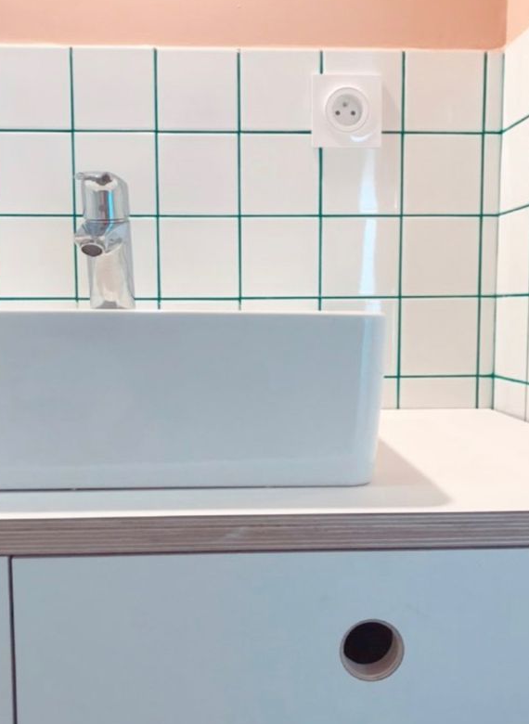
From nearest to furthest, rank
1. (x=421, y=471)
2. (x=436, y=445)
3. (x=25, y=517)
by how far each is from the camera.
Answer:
(x=25, y=517) → (x=421, y=471) → (x=436, y=445)

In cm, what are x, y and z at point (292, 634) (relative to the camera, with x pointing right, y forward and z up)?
(2, 54, -23)

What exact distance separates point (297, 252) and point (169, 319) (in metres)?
0.44

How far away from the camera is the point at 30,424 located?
60cm

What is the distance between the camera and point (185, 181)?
982 mm

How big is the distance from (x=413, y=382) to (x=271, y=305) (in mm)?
257

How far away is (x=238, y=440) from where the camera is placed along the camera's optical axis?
2.02ft

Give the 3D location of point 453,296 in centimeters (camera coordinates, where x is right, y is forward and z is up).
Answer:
(29, 102, 10)

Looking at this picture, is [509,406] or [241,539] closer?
[241,539]

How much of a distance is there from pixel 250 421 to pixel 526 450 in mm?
357

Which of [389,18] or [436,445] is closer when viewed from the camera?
[436,445]

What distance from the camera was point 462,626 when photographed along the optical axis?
0.55 meters

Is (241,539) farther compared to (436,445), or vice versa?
(436,445)

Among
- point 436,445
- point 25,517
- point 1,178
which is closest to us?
point 25,517

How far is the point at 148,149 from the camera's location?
0.97 metres

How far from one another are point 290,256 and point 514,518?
1.86 ft

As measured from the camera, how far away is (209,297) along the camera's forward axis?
100 cm

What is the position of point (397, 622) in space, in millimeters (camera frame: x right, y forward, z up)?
(113, 546, -221)

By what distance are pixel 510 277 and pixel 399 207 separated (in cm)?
20

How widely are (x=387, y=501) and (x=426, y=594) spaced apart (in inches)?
3.3

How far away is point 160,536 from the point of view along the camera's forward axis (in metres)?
0.53

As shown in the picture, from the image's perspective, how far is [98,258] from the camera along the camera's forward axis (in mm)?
845

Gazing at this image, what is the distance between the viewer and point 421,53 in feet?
3.26
